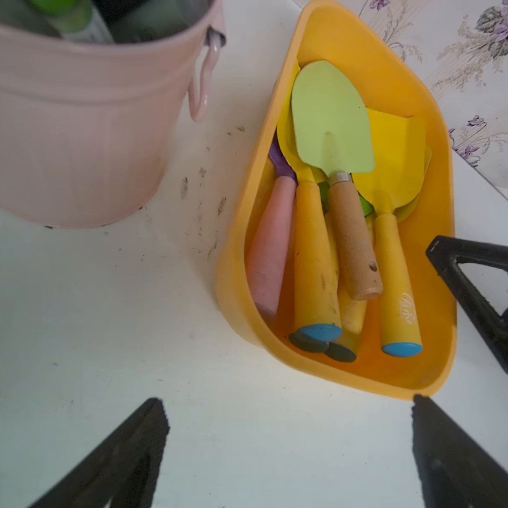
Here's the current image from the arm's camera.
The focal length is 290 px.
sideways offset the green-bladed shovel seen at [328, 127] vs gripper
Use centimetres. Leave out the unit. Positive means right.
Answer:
2.7
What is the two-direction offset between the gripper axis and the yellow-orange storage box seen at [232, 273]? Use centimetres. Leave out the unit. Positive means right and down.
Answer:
(-2.7, -2.5)
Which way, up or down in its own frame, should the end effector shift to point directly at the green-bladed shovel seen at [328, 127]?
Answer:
up
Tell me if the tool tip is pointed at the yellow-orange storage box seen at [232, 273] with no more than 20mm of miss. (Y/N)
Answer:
N.
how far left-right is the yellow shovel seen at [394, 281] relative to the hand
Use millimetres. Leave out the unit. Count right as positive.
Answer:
69
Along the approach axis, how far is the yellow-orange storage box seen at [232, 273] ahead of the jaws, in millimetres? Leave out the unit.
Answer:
41
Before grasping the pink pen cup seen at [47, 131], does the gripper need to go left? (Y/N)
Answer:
Y.
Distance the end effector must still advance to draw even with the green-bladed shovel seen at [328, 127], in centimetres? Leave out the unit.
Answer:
18.8
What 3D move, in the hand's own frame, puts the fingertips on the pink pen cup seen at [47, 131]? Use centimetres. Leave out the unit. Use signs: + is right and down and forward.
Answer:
(-7.2, -8.0, 2.6)
